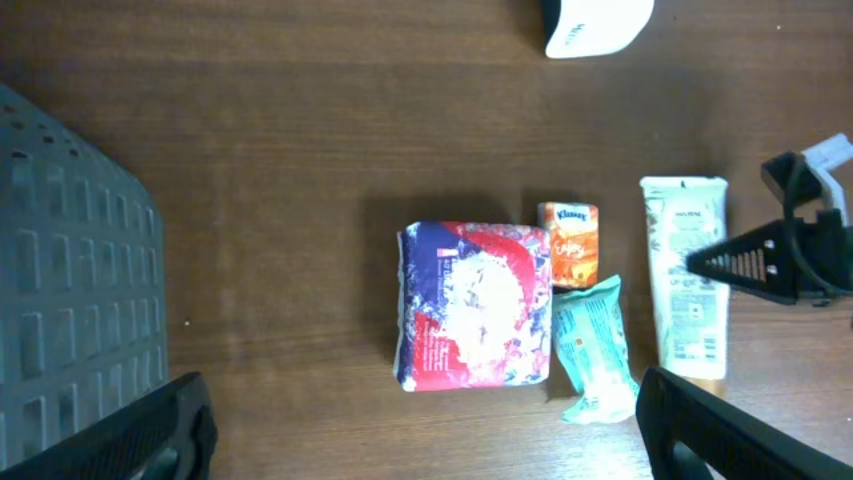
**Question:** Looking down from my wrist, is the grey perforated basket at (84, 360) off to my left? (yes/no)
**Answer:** yes

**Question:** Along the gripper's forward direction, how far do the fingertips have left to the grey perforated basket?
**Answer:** 109 mm

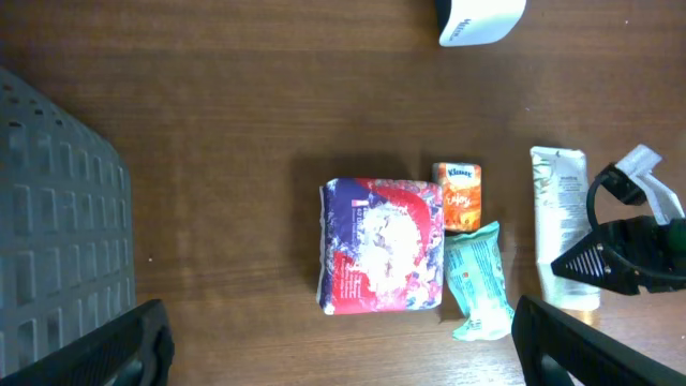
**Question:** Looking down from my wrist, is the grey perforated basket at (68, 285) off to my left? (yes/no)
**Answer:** yes

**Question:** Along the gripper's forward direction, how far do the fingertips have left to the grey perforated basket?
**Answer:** 111 mm

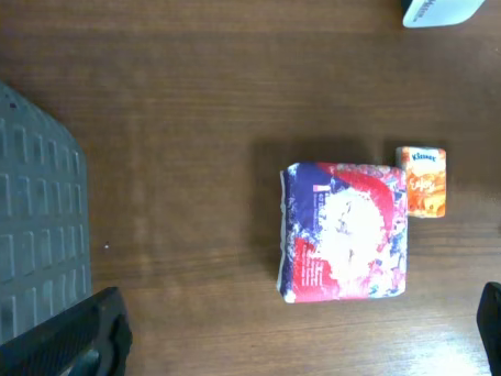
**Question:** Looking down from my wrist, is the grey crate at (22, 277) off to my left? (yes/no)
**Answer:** yes

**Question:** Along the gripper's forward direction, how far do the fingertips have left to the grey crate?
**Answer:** 106 mm

